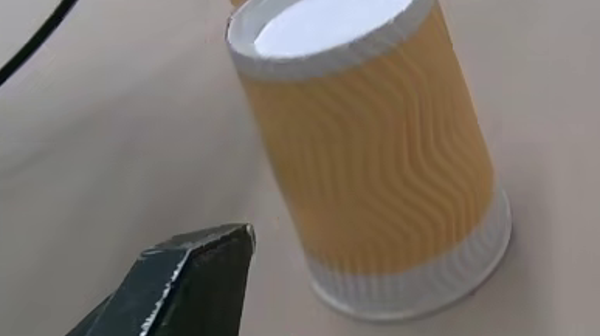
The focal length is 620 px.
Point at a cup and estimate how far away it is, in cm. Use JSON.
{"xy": [352, 81], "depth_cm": 14.4}
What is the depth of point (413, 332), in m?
0.183
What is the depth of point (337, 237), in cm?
16.7
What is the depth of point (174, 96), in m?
0.319
